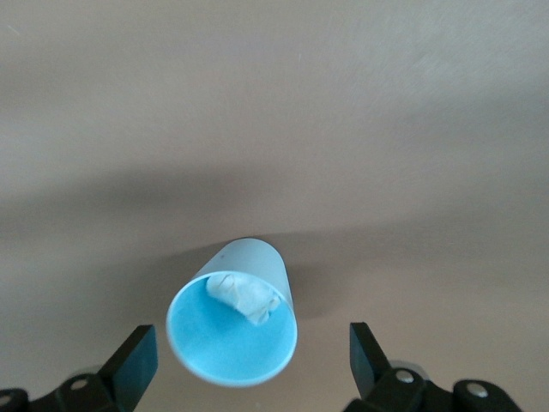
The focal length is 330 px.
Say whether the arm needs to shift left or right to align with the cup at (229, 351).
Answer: Confirmed: left.
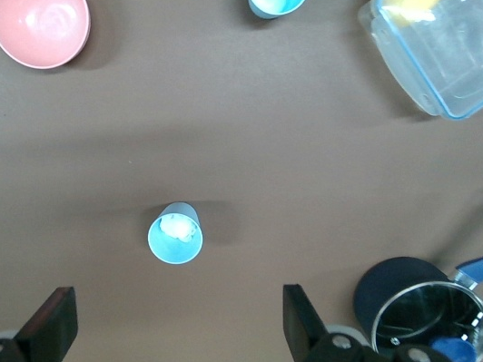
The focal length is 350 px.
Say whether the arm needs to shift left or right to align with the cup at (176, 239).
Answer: Confirmed: left.
